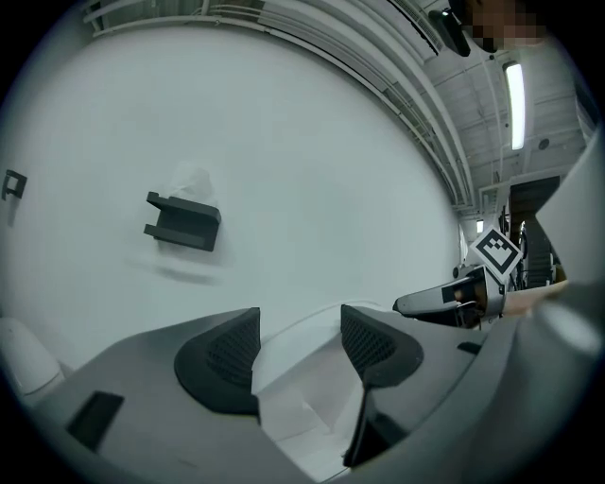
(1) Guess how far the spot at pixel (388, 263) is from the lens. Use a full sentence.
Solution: The spot at pixel (388, 263) has a depth from the camera of 68.6 centimetres.
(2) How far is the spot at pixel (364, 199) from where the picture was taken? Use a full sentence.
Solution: The spot at pixel (364, 199) is at a depth of 63.0 centimetres.
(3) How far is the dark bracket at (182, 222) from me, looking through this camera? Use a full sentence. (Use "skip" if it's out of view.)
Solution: In this image, the depth of the dark bracket at (182, 222) is roughly 30.8 centimetres.
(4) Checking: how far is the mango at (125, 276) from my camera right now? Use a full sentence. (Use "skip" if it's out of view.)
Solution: skip
